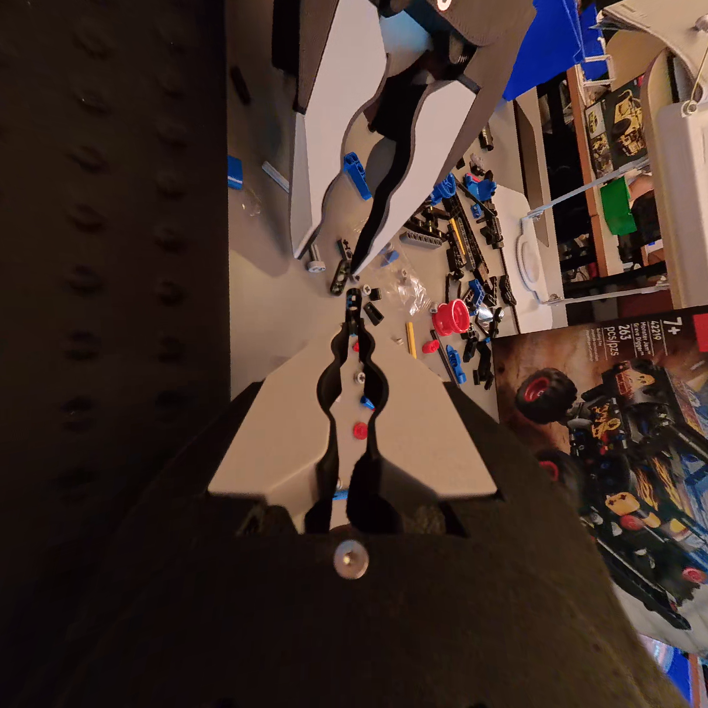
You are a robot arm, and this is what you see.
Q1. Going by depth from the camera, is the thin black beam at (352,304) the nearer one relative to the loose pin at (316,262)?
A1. Yep

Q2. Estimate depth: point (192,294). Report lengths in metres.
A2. 0.119 metres or so.

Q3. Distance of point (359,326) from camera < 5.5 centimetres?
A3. Nope

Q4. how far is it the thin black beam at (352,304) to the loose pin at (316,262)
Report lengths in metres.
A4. Around 0.050 metres.

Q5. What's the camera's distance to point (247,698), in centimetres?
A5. Roughly 3.7 centimetres from the viewpoint.

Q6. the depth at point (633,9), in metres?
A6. Around 0.324 metres.

